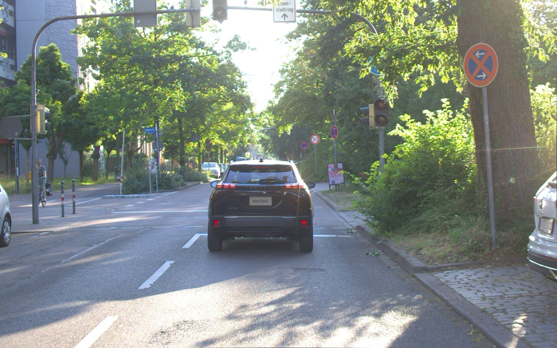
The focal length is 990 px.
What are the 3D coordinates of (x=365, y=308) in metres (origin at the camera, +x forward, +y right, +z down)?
(10.62, 0.95, 1.47)

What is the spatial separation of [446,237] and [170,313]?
7.00 metres

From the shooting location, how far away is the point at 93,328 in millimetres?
9363

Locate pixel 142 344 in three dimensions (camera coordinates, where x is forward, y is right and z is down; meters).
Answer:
(8.51, -1.15, 1.48)

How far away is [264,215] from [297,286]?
10.9 feet

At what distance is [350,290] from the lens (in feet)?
39.6

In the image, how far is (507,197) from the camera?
46.5 ft

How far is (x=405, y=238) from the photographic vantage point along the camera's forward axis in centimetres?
1806

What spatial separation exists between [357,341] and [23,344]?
2.85 m

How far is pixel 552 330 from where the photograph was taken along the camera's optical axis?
8.83 meters

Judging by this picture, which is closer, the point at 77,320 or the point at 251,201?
the point at 77,320

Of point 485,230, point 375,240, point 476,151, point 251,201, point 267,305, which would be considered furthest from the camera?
point 375,240

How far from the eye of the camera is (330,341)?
28.5 ft

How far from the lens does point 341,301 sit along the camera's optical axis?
11305 mm

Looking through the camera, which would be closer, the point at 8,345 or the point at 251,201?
the point at 8,345

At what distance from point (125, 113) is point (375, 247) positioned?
36369 millimetres

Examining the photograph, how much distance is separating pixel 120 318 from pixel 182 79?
4406cm

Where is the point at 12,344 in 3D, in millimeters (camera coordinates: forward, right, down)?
(8488, -2254, 1479)

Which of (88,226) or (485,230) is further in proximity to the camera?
(88,226)

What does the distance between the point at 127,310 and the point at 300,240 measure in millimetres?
6171

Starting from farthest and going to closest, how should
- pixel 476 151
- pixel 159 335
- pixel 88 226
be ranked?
1. pixel 88 226
2. pixel 476 151
3. pixel 159 335

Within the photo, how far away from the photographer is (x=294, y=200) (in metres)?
15.8

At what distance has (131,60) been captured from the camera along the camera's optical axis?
5841cm
